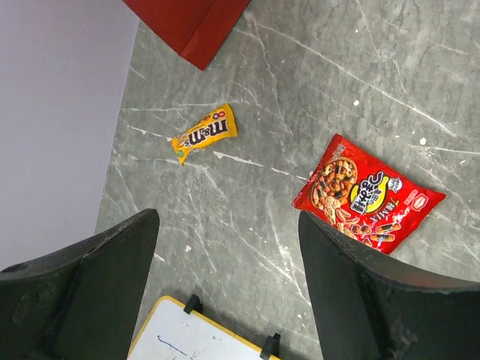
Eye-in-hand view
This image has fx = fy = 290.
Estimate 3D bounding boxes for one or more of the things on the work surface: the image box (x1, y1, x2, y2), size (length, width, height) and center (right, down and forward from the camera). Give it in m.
- yellow candy packet: [171, 104, 237, 166]; [0.124, 0.057, 0.032]; [-0.062, -0.073, 0.499] m

